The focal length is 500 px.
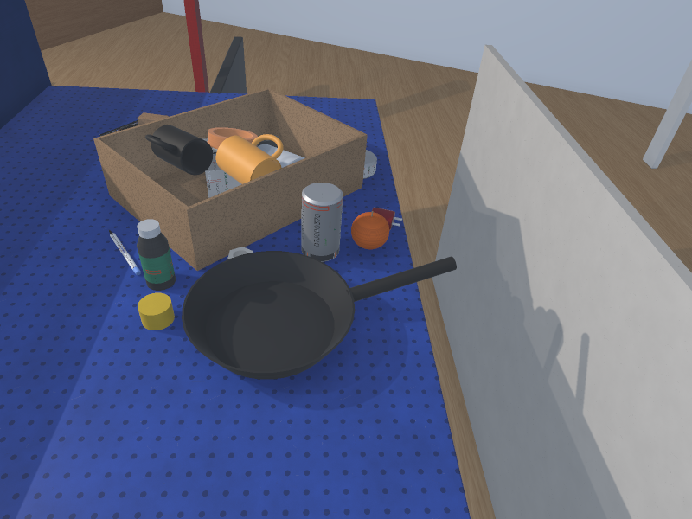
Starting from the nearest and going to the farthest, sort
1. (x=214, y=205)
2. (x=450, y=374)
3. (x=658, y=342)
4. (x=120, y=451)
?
(x=120, y=451), (x=658, y=342), (x=214, y=205), (x=450, y=374)

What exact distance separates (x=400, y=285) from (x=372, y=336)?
8.9 centimetres

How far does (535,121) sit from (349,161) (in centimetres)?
40.2

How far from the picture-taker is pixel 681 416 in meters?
0.614

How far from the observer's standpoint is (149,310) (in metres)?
0.695

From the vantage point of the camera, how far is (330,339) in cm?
71.2

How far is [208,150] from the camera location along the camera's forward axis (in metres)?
0.917

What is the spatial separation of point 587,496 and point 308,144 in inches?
33.44

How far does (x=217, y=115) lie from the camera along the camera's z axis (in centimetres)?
104.8

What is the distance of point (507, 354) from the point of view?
3.781 feet

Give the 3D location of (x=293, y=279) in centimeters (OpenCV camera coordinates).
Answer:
(-8.4, 3.3, 79.6)

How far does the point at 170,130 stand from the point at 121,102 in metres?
0.495

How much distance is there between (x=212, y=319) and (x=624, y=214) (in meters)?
0.625

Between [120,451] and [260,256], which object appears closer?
[120,451]

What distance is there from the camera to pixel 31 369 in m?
0.646

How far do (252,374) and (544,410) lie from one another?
0.625 metres

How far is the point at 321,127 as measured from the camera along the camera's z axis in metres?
1.044

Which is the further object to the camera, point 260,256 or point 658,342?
point 260,256

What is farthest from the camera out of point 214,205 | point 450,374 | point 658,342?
point 450,374

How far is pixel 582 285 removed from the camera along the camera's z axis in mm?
841

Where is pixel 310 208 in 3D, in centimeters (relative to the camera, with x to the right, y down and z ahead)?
(-5.5, -7.9, 78.1)

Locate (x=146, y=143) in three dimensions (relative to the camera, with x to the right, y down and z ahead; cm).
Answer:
(-38.5, -22.5, 96.1)
